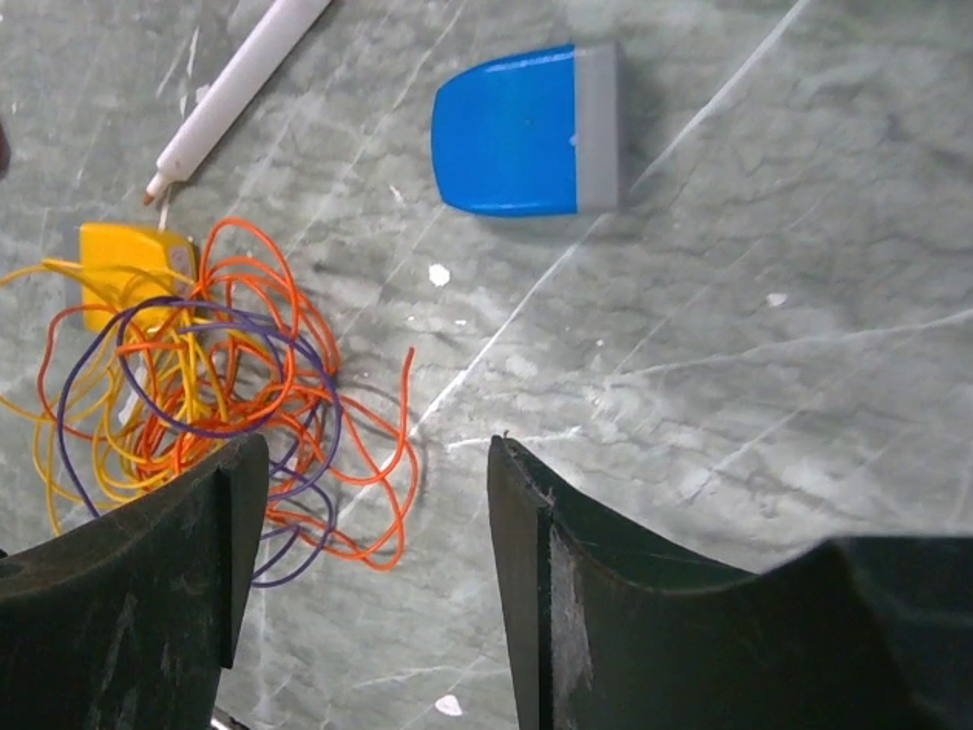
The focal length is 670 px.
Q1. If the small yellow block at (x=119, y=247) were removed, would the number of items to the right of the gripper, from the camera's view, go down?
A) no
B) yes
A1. A)

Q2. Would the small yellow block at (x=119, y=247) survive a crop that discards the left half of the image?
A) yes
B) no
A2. B)

